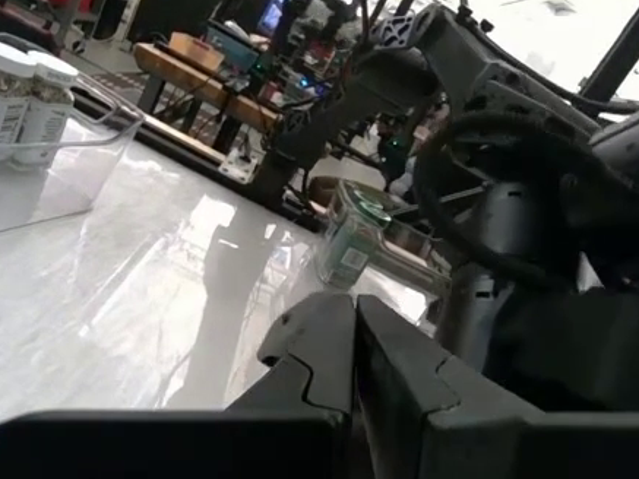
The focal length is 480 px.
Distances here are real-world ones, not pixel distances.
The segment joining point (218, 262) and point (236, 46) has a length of 237.9 centimetres.
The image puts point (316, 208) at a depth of 79.3 centimetres.
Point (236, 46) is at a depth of 260.3 centimetres.
